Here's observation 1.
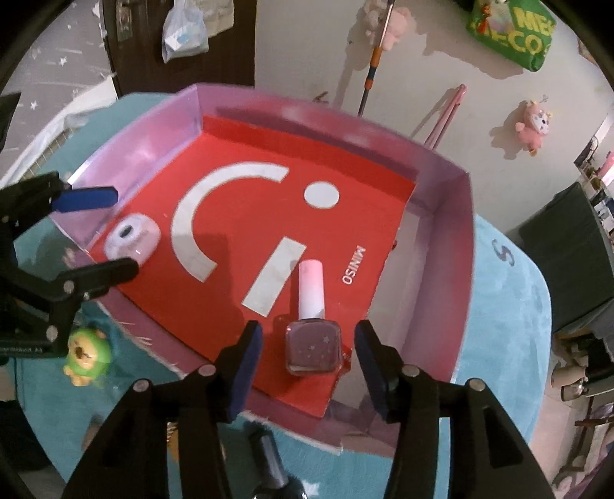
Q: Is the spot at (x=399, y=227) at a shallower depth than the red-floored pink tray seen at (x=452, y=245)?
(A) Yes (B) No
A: (B)
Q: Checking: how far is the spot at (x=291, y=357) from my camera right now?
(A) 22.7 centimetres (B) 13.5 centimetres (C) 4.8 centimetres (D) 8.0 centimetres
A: (B)
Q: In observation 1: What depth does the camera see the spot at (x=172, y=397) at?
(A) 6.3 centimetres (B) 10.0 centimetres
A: (A)
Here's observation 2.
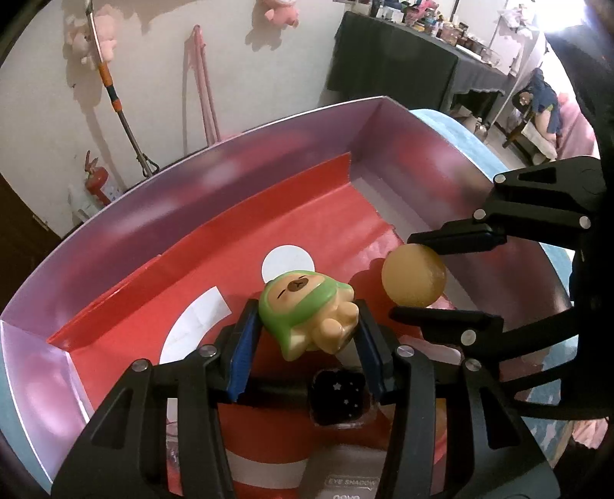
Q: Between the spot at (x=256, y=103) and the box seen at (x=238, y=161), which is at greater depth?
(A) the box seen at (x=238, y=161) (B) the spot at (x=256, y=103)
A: (B)
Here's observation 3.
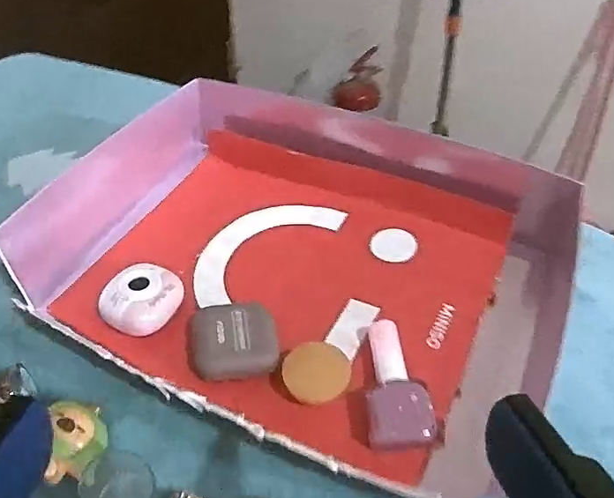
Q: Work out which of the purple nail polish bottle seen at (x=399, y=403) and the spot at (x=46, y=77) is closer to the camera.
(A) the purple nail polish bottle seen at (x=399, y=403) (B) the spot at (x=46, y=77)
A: (A)
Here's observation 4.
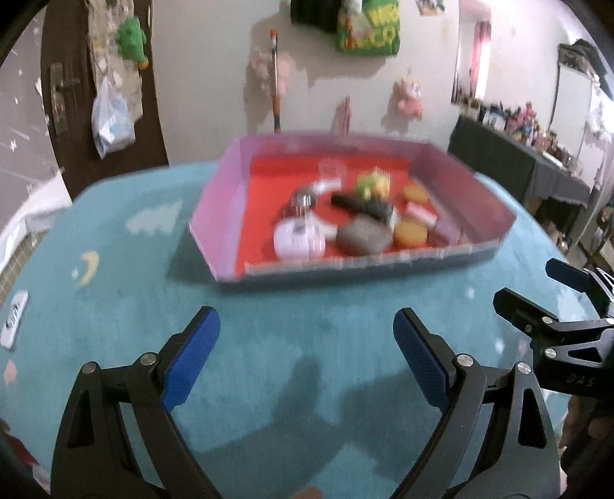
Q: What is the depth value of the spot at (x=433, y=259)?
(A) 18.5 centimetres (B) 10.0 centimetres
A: (A)
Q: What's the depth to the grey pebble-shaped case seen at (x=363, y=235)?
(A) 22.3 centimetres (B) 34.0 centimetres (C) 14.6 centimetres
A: (A)
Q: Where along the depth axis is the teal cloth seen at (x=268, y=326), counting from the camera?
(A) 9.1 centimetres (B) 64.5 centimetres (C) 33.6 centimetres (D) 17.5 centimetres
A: (D)
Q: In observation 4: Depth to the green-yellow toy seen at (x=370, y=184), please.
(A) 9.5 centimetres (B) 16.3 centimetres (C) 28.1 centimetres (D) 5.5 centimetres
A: (C)
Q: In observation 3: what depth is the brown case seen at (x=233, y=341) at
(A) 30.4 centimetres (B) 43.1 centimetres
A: (A)
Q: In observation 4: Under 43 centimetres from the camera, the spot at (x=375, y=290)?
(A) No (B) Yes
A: (B)
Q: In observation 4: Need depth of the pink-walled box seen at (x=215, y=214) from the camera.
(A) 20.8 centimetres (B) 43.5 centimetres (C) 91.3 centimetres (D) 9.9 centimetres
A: (A)
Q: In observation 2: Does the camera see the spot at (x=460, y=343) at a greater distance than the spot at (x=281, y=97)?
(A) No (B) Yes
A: (A)
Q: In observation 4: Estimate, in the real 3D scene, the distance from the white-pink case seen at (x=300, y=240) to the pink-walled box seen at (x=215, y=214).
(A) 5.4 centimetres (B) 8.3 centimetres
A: (B)
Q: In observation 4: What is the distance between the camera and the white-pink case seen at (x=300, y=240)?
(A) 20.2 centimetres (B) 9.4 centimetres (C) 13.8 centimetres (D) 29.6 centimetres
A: (A)
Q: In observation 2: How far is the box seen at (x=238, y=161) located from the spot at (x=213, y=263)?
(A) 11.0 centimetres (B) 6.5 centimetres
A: (B)
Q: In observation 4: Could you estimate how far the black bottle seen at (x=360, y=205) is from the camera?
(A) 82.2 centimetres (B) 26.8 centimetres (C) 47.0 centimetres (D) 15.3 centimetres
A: (B)
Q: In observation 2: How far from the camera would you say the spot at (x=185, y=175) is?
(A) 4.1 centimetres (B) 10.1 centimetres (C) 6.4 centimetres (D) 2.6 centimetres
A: (B)
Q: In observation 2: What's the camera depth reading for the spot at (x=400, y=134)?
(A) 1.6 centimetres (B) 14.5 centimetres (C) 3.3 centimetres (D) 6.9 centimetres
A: (B)
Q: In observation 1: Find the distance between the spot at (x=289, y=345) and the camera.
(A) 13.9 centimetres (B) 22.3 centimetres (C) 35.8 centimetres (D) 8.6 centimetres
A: (A)
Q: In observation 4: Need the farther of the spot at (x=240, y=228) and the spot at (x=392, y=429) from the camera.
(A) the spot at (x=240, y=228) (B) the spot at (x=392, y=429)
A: (A)
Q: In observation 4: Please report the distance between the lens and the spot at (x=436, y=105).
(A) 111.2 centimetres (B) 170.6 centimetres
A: (A)
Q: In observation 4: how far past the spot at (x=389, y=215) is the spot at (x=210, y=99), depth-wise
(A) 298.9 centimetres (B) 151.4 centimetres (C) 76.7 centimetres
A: (C)
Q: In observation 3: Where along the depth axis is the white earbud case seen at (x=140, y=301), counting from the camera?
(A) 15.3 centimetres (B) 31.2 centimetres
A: (B)
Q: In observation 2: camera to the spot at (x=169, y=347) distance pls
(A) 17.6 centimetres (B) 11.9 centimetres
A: (B)
